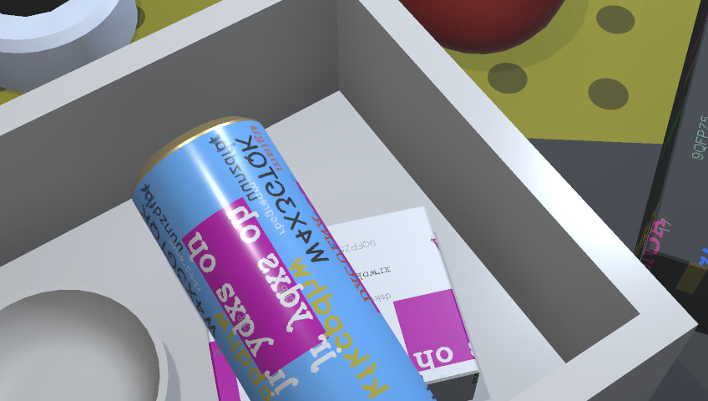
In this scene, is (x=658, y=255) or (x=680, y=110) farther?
(x=680, y=110)

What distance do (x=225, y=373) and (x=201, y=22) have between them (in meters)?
0.131

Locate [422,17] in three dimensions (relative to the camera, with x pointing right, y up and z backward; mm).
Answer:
(30, 78, -434)

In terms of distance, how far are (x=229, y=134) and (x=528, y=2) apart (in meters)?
0.152

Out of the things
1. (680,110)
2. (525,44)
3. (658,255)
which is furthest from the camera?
(525,44)

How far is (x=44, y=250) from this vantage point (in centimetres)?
41.1

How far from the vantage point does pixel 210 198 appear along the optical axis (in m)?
0.331

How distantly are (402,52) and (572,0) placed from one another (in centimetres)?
14.8

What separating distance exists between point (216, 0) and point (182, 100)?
0.109m

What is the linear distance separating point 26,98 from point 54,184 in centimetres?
4.1

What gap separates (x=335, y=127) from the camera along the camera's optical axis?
1.453 feet

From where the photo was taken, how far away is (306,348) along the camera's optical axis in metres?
0.319

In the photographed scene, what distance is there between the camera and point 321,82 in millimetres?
441

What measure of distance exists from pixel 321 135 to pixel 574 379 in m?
0.179

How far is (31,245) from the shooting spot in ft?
1.339

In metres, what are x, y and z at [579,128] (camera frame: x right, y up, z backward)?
(0.099, 0.032, -0.446)

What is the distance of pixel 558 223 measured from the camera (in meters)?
0.333

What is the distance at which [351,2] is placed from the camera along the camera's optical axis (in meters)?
0.393

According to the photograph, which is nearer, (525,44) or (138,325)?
(138,325)

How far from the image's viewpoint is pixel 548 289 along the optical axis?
0.364m

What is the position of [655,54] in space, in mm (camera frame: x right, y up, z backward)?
(140, 67, -468)

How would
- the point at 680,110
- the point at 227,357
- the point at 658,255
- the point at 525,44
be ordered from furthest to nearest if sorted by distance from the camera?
the point at 525,44 > the point at 680,110 > the point at 658,255 > the point at 227,357

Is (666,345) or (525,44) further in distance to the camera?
(525,44)
